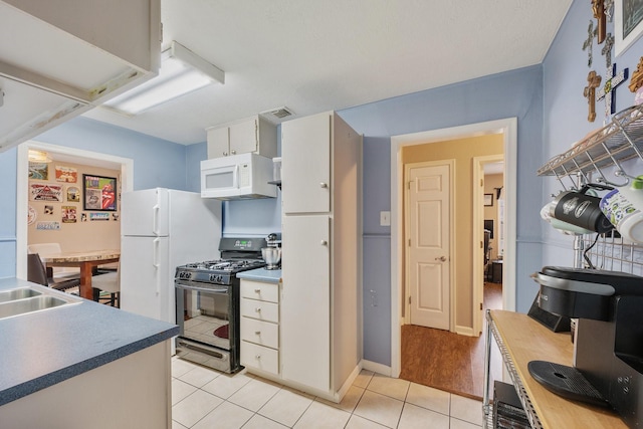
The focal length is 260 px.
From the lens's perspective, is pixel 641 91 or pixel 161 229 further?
pixel 161 229

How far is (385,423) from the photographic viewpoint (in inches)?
67.4

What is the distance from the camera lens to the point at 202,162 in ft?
9.45

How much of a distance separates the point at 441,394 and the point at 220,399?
1.65 m

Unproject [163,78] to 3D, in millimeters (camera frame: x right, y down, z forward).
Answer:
(-1112, -953, 1859)

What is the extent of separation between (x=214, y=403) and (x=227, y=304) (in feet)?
2.30

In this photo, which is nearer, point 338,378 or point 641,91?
point 641,91

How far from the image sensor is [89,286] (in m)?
3.26

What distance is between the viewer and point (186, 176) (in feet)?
11.9

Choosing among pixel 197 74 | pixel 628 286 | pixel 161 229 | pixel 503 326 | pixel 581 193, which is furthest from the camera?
pixel 161 229

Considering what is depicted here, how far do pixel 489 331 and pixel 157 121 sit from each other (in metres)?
3.29

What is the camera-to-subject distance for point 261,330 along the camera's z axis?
215 cm

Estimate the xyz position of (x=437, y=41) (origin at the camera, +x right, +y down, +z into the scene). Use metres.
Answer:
(0.69, -1.03, 1.58)

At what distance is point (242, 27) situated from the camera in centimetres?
146

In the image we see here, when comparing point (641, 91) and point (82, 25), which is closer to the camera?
point (82, 25)

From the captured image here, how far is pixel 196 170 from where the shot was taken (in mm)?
3543

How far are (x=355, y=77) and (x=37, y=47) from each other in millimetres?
1729

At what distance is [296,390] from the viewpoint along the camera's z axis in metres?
2.06

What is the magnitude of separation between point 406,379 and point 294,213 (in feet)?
5.41

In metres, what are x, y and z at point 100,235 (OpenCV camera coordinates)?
(-4.26, 0.41, 5.11)

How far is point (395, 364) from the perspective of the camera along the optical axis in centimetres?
222

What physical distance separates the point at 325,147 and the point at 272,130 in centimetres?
123

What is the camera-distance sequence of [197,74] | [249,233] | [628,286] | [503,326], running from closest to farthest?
[628,286] < [503,326] < [197,74] < [249,233]
